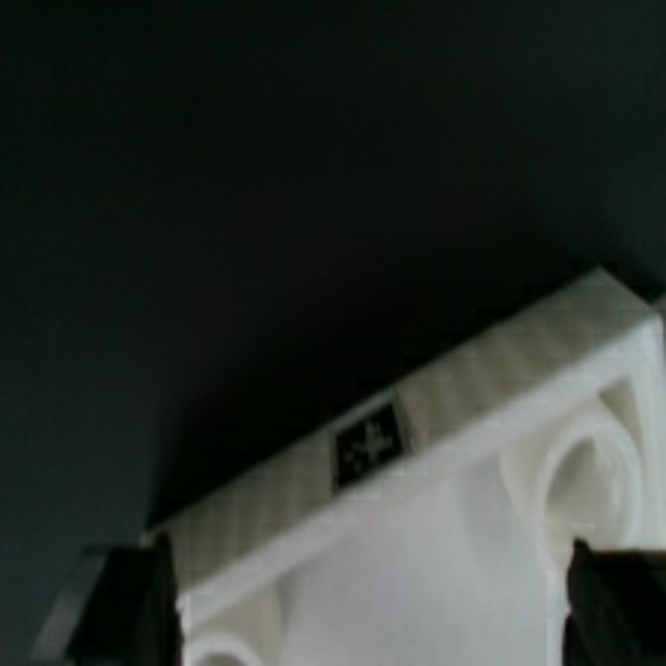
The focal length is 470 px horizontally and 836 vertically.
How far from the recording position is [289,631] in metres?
0.176

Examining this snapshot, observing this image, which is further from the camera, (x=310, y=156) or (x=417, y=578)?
(x=417, y=578)

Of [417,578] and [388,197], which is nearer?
[388,197]

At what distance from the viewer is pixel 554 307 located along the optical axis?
6.15 inches

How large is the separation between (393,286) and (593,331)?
0.199ft

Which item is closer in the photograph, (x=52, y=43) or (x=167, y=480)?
(x=52, y=43)

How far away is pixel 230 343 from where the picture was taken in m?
0.158

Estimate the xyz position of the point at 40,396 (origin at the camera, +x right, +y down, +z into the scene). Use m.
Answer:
(-0.100, 0.013, 0.159)

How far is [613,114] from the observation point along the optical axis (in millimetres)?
151

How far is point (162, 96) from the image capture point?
5.66 inches

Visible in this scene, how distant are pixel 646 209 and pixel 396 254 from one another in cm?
8.4

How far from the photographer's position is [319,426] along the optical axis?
16.5cm

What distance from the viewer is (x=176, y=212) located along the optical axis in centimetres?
15.0

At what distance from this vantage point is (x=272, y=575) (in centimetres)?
13.9

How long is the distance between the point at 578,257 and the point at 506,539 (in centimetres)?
6.2

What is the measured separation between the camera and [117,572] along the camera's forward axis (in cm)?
7.5

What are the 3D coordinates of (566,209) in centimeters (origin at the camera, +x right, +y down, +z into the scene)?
(7.5, -2.2, 15.5)

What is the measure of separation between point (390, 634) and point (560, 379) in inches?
3.29

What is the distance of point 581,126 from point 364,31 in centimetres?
7.2

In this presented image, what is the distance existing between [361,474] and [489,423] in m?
0.038

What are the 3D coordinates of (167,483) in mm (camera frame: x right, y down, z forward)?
(-60, 31, 166)
